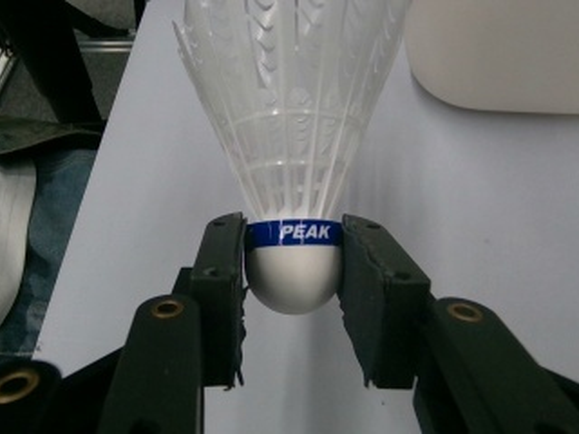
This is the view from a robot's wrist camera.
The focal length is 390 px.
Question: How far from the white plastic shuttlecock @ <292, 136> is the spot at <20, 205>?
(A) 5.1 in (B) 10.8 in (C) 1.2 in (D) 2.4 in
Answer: (B) 10.8 in

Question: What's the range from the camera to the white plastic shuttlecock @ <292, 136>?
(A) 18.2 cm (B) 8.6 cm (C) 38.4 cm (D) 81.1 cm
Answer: (B) 8.6 cm

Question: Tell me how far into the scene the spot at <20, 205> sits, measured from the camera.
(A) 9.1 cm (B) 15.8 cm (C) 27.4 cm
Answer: (C) 27.4 cm

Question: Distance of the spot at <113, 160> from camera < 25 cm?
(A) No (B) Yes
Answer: (B) Yes

